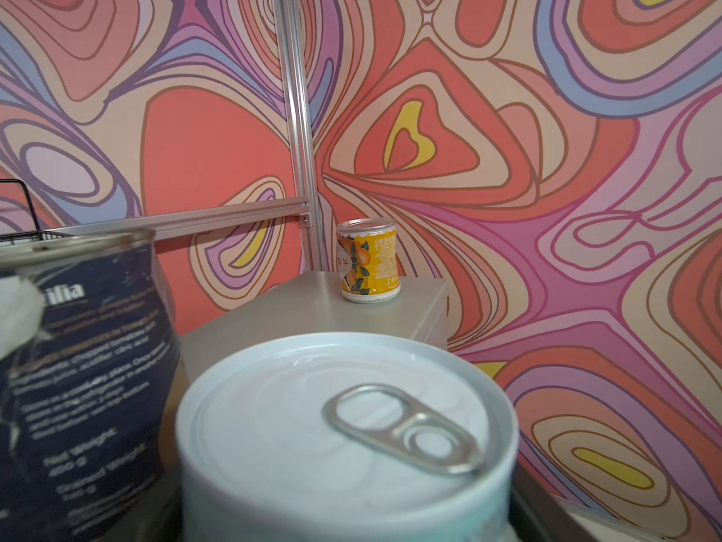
- how far away is point (492, 233) from the camera in this shot
Roughly is fine.
- 475 mm
- what is distance of point (691, 97) to the camera
Roughly is fine.
- 342 mm
- Checking: how far is point (658, 159) from my camera right now? Roughly is fine.
- 367 mm
- Along the viewing direction, how far away is point (589, 188)? Roughly is fine.
- 404 mm
- How far is point (304, 297) from where the picture was taken? Roughly is fine.
- 353 mm
- Please tell me the depth of point (572, 147) as seen from the camera. Roughly is fine.
- 402 mm
- How far does the camera sit from point (103, 38)? Roughly is fine.
- 342 mm
